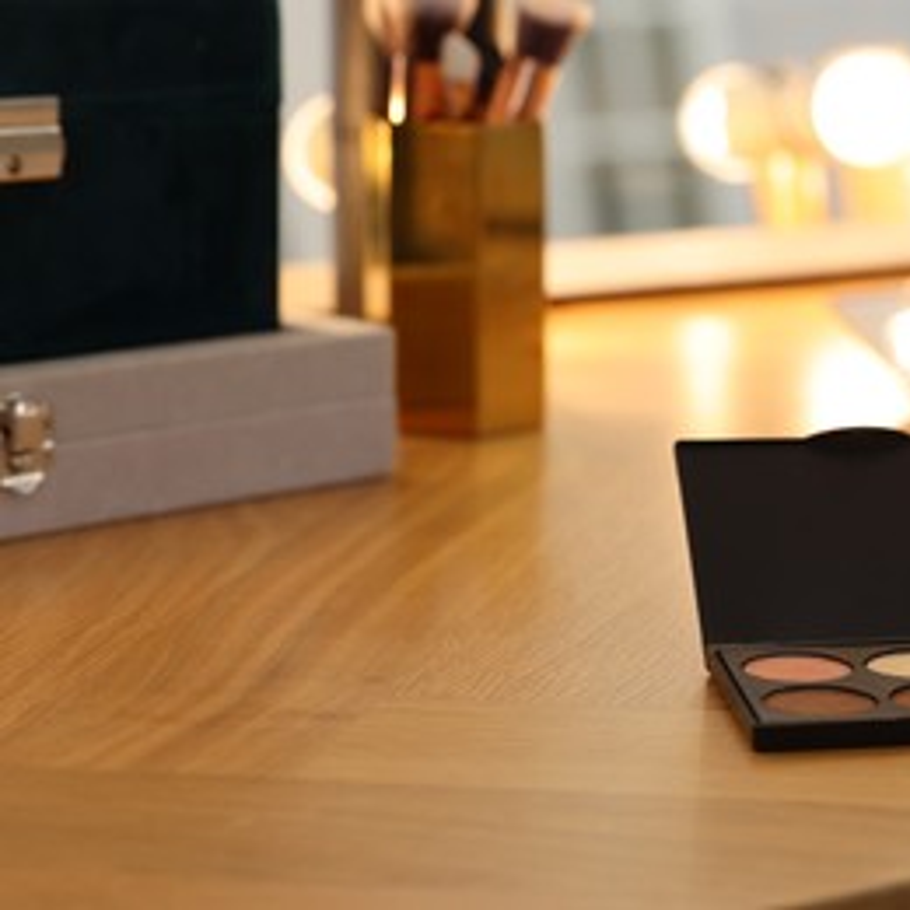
Q1. camera to the gold cosmetic container at pixel (467, 274) distance pls
A. 6.6 ft B. 2.4 ft C. 4.0 ft
A1. A.

Q2. Along the viewing direction, how far away is the open eyeshadow palette at pixel (894, 593)?
A. 5.5 ft B. 3.6 ft
A2. A.

Q3. How long would a straight line from the gold cosmetic container at pixel (467, 274) to the open eyeshadow palette at pixel (894, 593) be?
A. 2.6 ft B. 5.3 ft C. 1.2 ft D. 0.6 ft
A3. C.

Q4. Could you estimate how far the surface at (505, 715) is from the camera?
A. 5.4 ft B. 1.2 ft C. 2.6 ft
A4. A.

Q5. Find the distance between the surface at (64, 554) and the camera.
A. 11.1 ft B. 5.9 ft
A5. B.

Q6. Camera distance of the surface at (593, 677)?
A. 3.7 ft B. 5.5 ft
A6. B.

Q7. Judge whether the surface at (302, 635) lies more than 9 ft away from the camera.
A. Yes B. No
A7. B.

Q8. Measure the straight-line distance from the surface at (505, 715) to the surface at (64, 554).
A. 0.8 ft B. 2.3 ft C. 1.4 ft D. 3.9 ft
A8. A.

